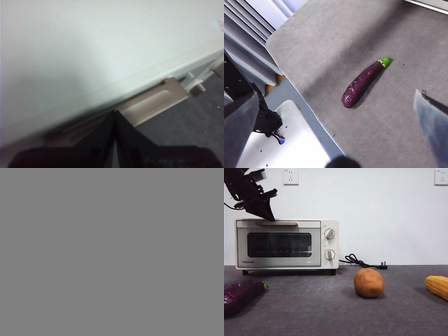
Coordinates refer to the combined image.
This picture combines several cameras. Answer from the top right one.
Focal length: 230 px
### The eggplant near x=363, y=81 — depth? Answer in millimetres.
560 mm

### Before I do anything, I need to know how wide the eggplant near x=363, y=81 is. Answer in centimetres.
3.8 cm

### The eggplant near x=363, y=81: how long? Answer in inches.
6.2 in

